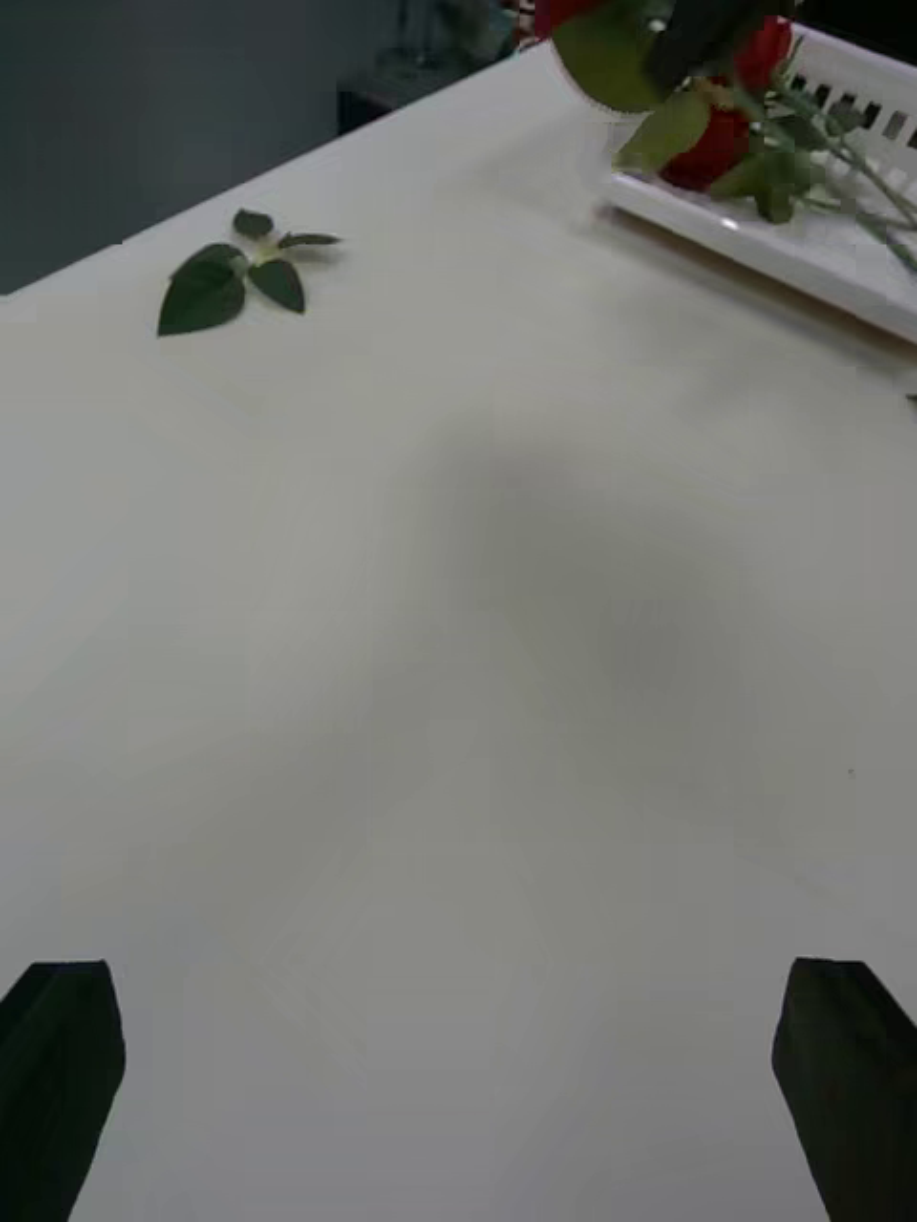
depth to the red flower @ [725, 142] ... 65.5 cm
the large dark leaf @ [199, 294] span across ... 5.1 cm
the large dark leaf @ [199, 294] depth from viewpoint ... 49.9 cm
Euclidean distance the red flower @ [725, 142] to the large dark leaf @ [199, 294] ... 48.3 cm
